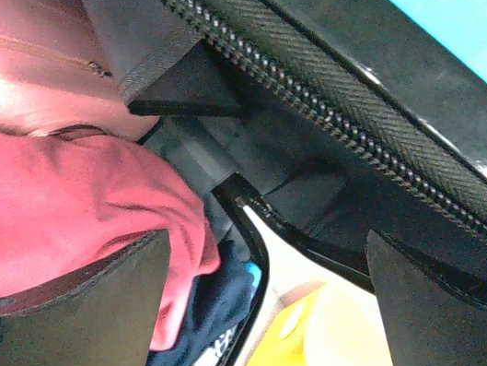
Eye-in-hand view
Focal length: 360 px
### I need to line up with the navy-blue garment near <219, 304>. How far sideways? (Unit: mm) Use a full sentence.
Compared with the fingertips, the navy-blue garment near <219, 304> sits off to the side by 38 mm to the left.

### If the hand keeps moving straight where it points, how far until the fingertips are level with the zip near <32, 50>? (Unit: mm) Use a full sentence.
The axial distance from the jaws to the zip near <32, 50> is 171 mm.

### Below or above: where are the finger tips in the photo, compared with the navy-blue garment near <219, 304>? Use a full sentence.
The finger tips appear above the navy-blue garment near <219, 304> in the photo.

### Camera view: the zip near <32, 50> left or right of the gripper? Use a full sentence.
The lateral correction needed for the zip near <32, 50> is to the left.

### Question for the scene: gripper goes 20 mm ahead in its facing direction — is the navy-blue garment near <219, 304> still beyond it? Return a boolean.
true

